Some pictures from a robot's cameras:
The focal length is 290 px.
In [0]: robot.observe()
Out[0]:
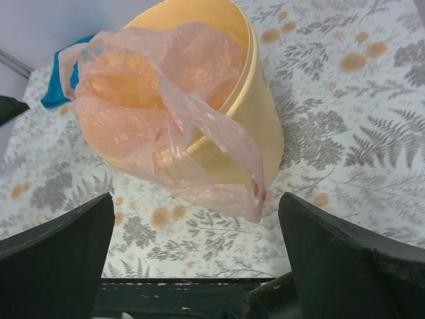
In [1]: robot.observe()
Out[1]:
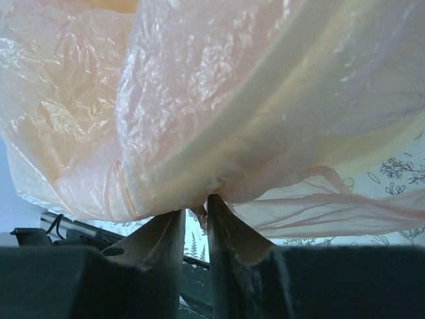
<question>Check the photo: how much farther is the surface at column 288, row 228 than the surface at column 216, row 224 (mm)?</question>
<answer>About 197 millimetres.</answer>
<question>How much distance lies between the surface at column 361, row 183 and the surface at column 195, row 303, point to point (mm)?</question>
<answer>About 265 millimetres.</answer>
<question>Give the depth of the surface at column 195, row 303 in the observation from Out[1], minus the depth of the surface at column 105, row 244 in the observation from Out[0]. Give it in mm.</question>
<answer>256 millimetres.</answer>
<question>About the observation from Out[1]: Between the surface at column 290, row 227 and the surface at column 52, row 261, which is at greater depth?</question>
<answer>The surface at column 290, row 227.</answer>
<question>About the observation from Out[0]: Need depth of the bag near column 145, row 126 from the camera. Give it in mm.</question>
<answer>About 330 millimetres.</answer>
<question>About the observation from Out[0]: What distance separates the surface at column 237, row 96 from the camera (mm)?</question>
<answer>About 278 millimetres.</answer>
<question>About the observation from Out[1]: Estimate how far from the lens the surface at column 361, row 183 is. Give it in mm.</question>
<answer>About 270 millimetres.</answer>
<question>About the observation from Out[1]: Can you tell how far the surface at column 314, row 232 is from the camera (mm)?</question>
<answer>About 290 millimetres.</answer>
